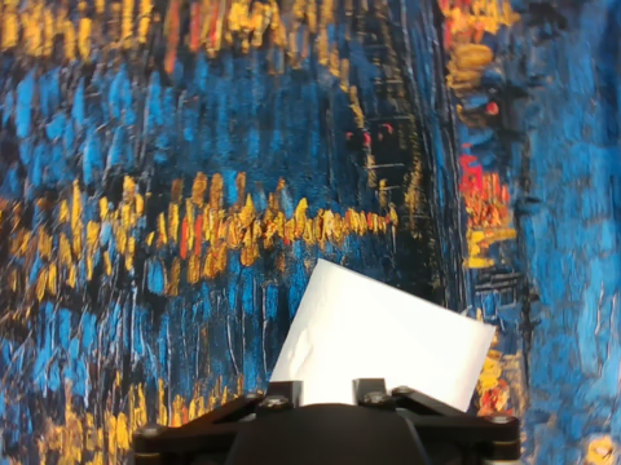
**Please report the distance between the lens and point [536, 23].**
around 42 cm

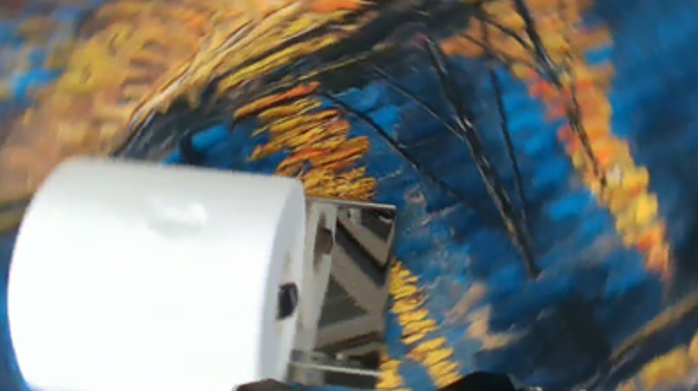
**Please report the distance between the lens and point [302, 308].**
around 45 cm

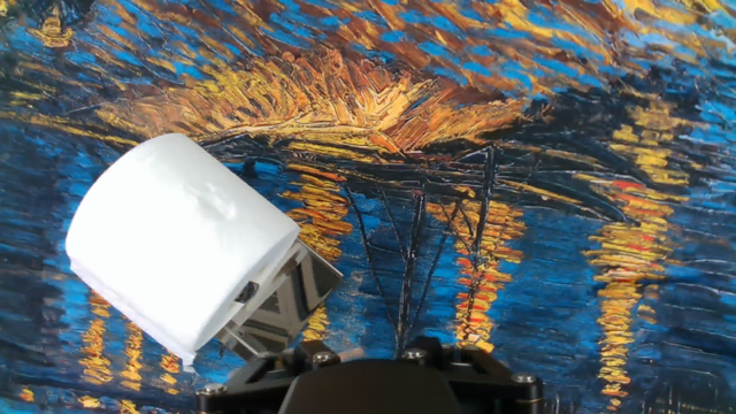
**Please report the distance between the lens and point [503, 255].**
around 42 cm

